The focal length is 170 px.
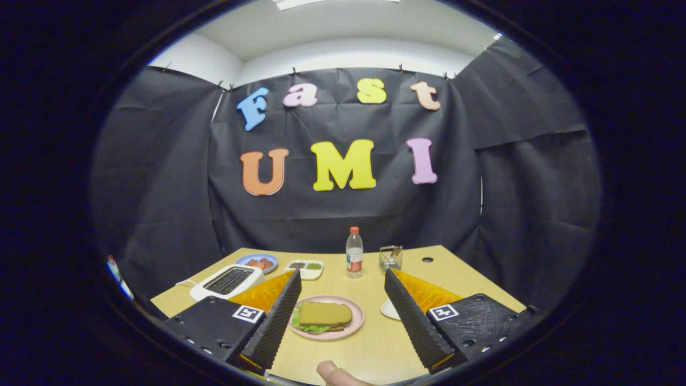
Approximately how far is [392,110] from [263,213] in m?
1.093

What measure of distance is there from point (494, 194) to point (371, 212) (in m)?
0.804

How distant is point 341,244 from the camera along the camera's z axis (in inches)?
38.42

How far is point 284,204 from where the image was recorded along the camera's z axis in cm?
96.4

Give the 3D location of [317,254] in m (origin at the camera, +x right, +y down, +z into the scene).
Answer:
(-0.161, 0.351, 0.858)

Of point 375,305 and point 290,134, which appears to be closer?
point 375,305

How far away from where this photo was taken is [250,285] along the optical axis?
291 mm

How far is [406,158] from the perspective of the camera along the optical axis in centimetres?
95.6

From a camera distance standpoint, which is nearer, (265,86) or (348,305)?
(348,305)

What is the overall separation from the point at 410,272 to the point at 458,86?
147.3 cm

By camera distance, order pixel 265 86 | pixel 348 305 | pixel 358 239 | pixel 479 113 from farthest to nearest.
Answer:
1. pixel 265 86
2. pixel 479 113
3. pixel 358 239
4. pixel 348 305

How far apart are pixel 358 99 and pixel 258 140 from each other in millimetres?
714

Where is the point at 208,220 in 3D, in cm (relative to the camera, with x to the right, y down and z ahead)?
(-93.2, 18.0, 85.5)

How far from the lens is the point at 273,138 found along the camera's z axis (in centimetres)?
95.5

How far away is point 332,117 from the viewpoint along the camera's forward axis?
37.46 inches

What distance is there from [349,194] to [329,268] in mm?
477

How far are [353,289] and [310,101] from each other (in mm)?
1183

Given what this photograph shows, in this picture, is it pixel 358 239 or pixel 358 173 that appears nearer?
pixel 358 239

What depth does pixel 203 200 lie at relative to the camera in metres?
0.835

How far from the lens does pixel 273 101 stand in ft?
3.064

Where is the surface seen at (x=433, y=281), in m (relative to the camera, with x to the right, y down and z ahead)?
(0.313, 0.357, 0.498)

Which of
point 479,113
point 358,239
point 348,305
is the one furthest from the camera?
point 479,113

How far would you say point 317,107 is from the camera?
3.103 ft
